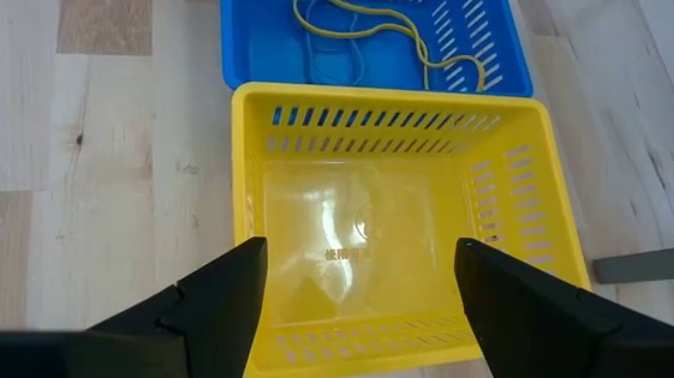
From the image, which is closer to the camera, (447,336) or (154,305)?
(154,305)

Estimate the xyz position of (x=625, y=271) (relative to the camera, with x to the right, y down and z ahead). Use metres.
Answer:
(0.167, 0.048, 0.230)

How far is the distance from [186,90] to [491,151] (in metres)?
0.170

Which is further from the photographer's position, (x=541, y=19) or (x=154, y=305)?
(x=541, y=19)

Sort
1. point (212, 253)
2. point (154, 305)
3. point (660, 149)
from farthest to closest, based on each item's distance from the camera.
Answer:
point (660, 149) → point (212, 253) → point (154, 305)

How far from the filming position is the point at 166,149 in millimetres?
197

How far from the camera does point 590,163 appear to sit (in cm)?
27.6

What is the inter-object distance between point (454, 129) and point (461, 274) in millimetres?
117

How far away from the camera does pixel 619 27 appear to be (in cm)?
33.0

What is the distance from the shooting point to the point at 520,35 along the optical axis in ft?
0.967

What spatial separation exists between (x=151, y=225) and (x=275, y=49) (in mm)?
122

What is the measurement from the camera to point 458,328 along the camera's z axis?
0.185 metres

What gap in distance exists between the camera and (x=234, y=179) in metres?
0.144

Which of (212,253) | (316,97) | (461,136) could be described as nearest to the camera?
(316,97)

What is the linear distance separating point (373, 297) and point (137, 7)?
20.6cm

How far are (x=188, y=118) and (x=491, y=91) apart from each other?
16.6cm

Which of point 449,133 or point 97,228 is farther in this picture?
point 449,133

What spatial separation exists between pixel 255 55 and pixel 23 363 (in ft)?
0.701

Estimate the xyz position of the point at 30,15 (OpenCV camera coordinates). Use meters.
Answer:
(-0.161, -0.091, 0.197)

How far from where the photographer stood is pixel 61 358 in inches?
1.38

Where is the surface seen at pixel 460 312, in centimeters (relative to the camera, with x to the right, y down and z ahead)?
(6.6, 6.6, 21.2)

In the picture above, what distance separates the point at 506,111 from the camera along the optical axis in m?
0.191

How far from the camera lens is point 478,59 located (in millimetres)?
227
